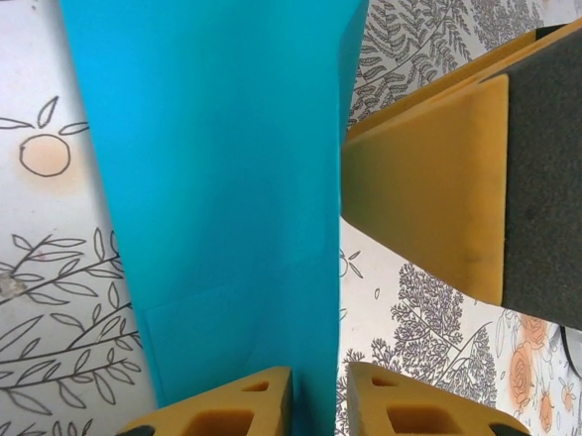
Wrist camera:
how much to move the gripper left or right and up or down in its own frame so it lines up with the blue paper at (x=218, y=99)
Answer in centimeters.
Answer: Left 2.3 centimeters / up 6.2 centimeters
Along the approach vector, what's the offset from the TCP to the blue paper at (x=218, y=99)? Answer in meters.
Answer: 0.022 meters
